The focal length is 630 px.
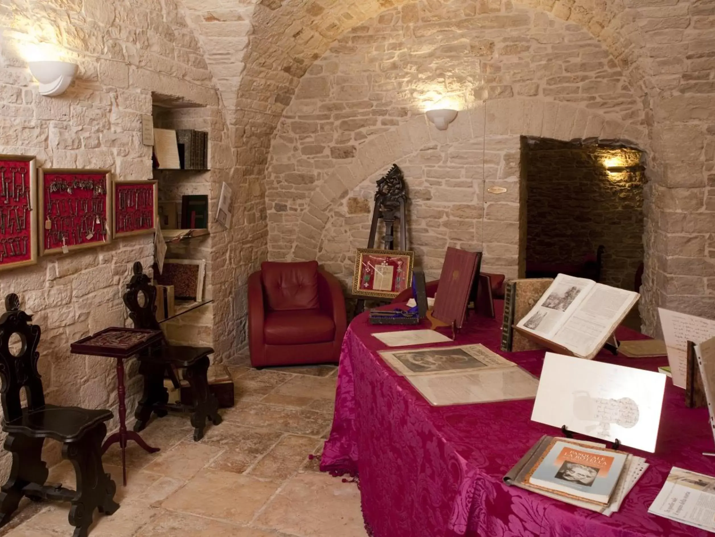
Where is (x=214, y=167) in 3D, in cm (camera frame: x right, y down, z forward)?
(-121, -85, 523)

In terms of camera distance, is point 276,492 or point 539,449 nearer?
point 539,449

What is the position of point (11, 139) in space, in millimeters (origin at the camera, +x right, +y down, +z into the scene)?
(-1772, -660, 3133)

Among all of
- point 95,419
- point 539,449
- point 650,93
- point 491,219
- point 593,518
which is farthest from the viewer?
point 491,219

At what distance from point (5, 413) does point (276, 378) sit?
249cm

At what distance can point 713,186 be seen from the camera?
4.75 meters

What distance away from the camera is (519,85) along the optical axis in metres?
5.60

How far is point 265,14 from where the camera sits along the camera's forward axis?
467 cm

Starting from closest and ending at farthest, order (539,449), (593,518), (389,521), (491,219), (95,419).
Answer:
(593,518) → (539,449) → (389,521) → (95,419) → (491,219)

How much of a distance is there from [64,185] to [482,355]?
248cm

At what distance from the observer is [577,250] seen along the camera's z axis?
29.9 ft

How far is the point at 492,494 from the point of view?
1669mm

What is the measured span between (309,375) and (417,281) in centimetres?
223

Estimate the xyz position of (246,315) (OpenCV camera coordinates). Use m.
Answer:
(-1.09, 0.46, 6.12)

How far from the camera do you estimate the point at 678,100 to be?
4.61m

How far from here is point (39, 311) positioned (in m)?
3.40

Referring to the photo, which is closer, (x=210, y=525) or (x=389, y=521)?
(x=389, y=521)

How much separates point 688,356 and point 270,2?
12.6ft

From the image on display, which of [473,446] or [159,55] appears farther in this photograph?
[159,55]

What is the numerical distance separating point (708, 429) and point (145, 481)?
2803 mm

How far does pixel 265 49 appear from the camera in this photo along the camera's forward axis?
16.9 feet

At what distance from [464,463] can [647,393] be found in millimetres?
565

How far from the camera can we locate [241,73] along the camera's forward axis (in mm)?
5050
